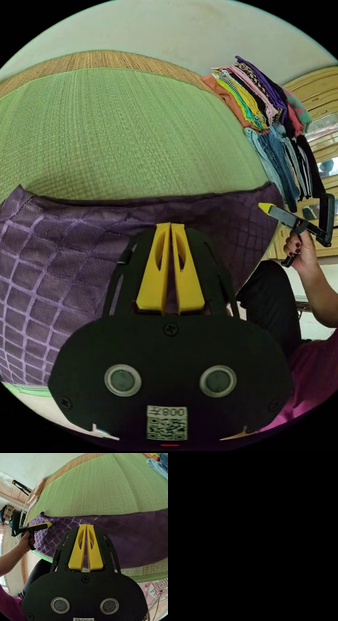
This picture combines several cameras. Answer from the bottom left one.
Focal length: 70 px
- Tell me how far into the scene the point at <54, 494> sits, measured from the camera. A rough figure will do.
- About 0.71 m
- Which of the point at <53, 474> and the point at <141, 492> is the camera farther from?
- The point at <53, 474>
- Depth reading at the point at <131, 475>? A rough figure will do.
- About 0.31 m
